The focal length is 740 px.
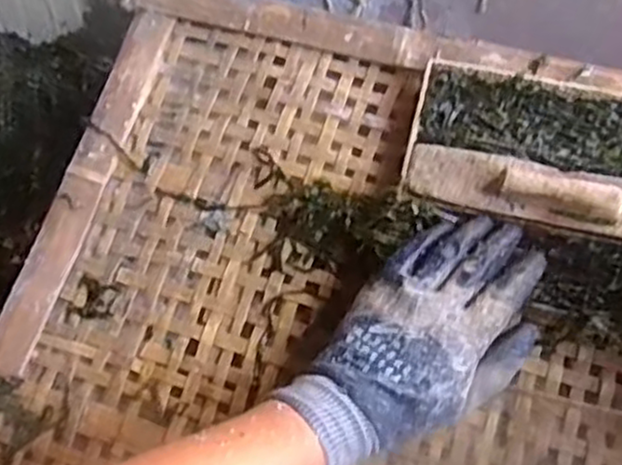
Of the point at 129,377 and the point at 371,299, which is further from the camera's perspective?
the point at 129,377

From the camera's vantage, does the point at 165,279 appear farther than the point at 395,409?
Yes

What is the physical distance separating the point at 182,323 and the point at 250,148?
0.149 m

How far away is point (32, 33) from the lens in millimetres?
1070

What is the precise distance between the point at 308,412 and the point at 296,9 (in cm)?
36.3

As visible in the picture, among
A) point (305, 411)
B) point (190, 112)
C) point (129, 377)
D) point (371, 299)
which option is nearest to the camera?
point (305, 411)

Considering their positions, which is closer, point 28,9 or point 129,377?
point 129,377

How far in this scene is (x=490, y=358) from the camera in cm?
48.2

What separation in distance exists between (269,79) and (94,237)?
19.4cm

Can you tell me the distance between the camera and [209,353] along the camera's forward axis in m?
0.546

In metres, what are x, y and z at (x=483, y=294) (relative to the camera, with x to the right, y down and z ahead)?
(0.114, 0.041, 0.483)

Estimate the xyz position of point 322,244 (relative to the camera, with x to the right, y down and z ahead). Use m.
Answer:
(0.009, 0.009, 0.562)

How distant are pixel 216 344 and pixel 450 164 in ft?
0.720

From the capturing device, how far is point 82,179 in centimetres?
60.4

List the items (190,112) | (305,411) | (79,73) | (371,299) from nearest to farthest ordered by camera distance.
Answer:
(305,411), (371,299), (190,112), (79,73)

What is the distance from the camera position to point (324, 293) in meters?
0.555

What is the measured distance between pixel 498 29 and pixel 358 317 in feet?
1.577

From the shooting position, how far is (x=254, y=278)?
0.564 metres

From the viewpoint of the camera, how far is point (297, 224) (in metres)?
0.566

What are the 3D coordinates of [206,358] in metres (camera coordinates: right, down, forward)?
(-0.076, 0.092, 0.546)

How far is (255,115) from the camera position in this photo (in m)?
0.615

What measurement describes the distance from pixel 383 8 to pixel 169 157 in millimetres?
376

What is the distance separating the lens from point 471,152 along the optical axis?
1.814 feet
